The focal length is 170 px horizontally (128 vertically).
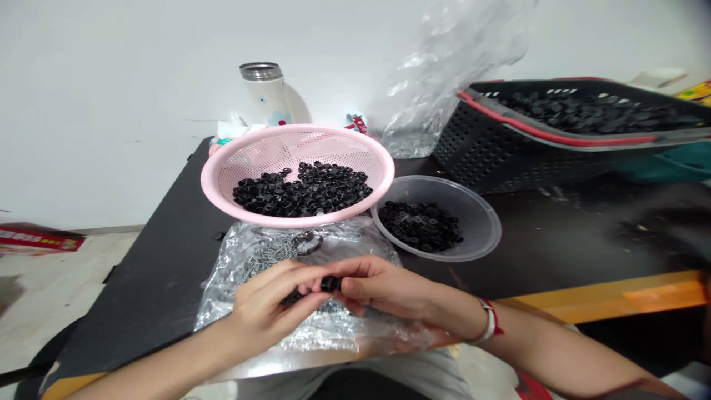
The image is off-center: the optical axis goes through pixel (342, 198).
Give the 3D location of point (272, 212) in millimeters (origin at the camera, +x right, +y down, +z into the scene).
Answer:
(-99, 26, 249)

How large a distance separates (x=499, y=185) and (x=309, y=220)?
0.36 m

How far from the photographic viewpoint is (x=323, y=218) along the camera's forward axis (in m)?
0.21

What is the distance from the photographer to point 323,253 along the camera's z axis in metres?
0.27

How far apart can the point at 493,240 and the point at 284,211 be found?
0.924 feet

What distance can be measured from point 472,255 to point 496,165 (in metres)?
0.21

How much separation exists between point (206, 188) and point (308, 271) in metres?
0.20

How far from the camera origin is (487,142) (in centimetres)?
29.0

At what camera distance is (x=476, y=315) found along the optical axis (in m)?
0.17

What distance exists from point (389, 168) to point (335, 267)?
0.20 m

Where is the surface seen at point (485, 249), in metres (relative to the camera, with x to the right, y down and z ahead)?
(0.171, 0.080, 0.208)

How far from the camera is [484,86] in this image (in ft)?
1.09

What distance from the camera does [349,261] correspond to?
0.19 meters

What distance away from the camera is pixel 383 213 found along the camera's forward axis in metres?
0.30

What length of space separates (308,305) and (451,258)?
0.17 meters

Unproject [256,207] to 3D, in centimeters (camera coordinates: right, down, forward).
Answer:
(-12.7, 1.8, 25.9)

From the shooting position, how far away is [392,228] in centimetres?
28.0

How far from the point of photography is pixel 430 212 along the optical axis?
0.31m
